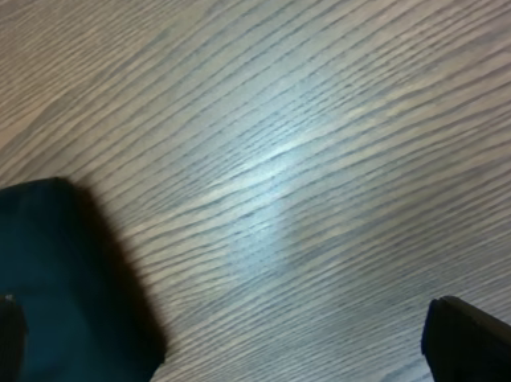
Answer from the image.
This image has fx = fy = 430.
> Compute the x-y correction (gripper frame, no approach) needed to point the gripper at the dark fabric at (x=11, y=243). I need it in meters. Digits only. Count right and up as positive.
[-0.168, -0.127]
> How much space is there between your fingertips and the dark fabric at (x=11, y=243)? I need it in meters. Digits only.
0.293
